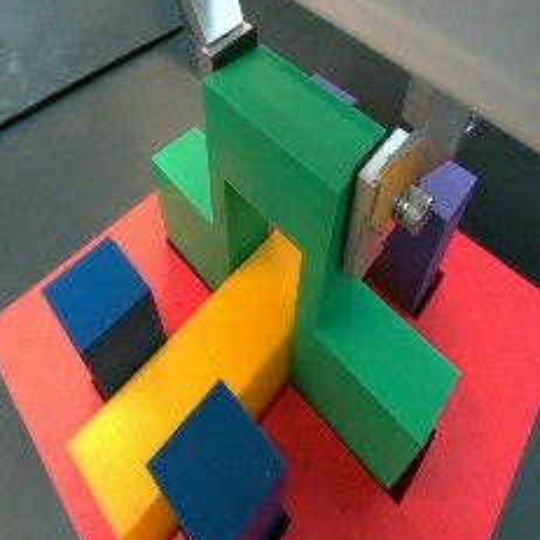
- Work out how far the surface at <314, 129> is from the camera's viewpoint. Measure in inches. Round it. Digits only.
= 4
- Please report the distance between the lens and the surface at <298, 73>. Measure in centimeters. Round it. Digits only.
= 13
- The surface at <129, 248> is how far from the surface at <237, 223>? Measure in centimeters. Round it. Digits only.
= 9
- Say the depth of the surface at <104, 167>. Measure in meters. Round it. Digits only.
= 0.33
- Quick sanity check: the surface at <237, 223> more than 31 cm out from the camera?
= no
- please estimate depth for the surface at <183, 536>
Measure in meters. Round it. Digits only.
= 0.15
